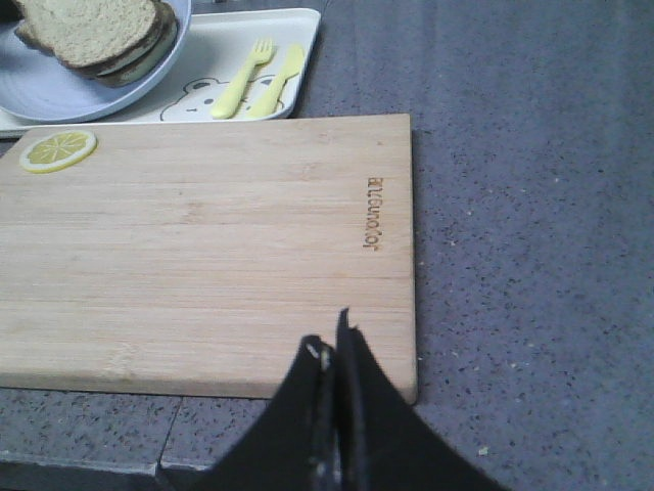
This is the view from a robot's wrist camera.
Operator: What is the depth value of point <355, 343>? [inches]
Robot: 4 inches
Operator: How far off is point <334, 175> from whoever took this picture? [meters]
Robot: 0.35 meters
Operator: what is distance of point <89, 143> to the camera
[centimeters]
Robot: 41 centimeters
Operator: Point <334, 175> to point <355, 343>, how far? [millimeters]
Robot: 248 millimeters
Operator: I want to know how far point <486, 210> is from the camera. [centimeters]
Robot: 33 centimeters
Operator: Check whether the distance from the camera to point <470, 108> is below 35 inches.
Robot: Yes
